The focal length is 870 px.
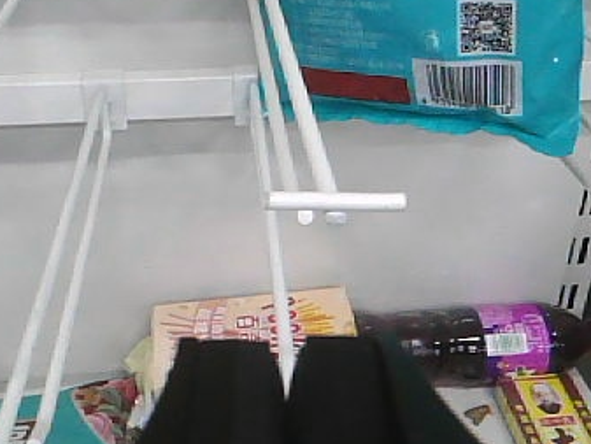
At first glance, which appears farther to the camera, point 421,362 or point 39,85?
point 421,362

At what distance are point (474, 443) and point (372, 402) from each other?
1.8 cm

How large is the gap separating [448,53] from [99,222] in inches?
11.96

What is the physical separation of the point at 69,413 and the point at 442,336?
0.28m

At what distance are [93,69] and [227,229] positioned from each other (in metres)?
0.16

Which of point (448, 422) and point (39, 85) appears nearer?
point (448, 422)

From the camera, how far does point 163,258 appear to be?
25.68 inches

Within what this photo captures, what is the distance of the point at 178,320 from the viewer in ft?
2.14

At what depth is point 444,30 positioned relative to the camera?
43.4cm

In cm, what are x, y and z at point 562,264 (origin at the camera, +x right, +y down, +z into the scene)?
(21.7, 3.4, 70.9)

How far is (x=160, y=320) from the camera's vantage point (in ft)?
2.15

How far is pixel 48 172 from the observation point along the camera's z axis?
0.60 m

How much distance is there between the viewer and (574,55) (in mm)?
427

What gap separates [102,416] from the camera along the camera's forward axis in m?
0.61

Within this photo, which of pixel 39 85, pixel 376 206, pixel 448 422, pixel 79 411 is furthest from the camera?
pixel 79 411

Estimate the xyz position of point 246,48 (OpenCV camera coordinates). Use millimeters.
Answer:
(-32, -113, 552)

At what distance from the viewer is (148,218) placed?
630 mm

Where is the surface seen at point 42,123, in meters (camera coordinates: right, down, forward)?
(-0.160, -0.062, 0.543)

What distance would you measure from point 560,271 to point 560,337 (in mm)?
57

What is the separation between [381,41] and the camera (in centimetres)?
45.1

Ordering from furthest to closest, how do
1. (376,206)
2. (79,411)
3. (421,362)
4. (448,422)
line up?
(421,362) → (79,411) → (376,206) → (448,422)

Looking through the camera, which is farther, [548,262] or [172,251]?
[548,262]

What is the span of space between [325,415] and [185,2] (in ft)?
1.54
